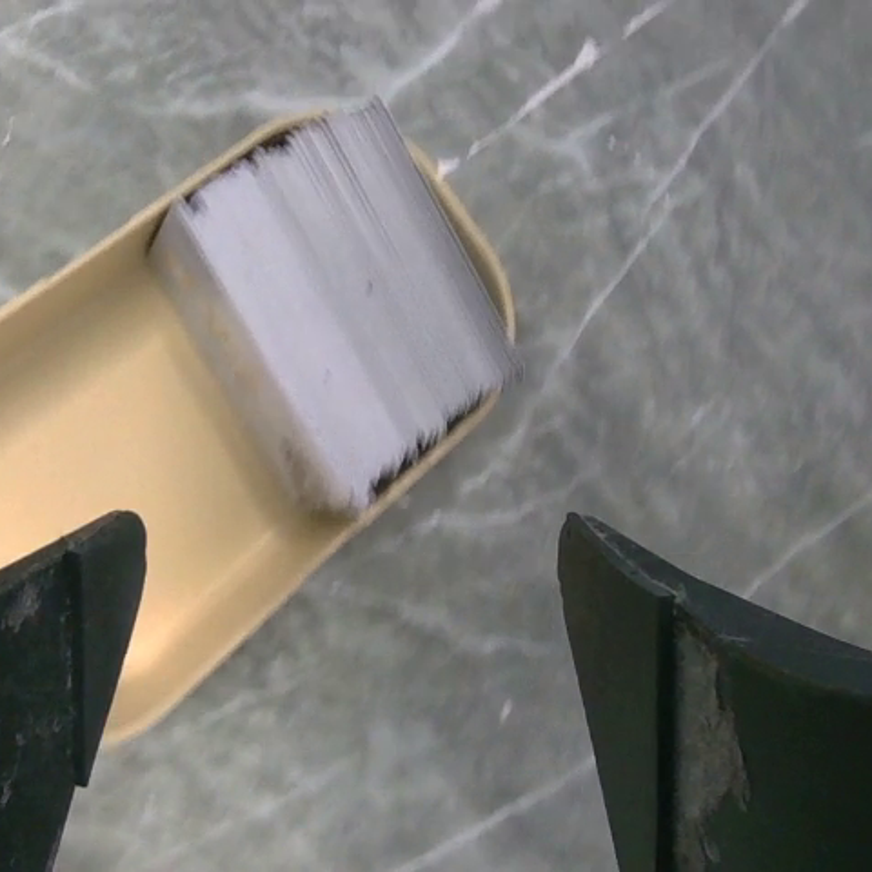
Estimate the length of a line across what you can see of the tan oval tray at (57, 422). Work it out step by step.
Physical size ~ 11.3 cm
Opposite edges: (23, 294), (253, 630)
Size in the image = sqrt((253 - 23)**2 + (630 - 294)**2) = 407 px
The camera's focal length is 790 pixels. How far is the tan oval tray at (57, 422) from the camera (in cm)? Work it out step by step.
Depth = focal length * physical size / size in the image = 790 * 11.3 / 407 = 21.9 cm
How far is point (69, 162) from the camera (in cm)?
23.6
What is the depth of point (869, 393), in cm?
35.8
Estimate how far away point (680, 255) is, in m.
0.321
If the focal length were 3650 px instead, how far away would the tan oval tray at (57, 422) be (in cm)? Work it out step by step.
Depth = focal length * physical size / size in the image = 3650 * 11.3 / 407 = 101.3 cm
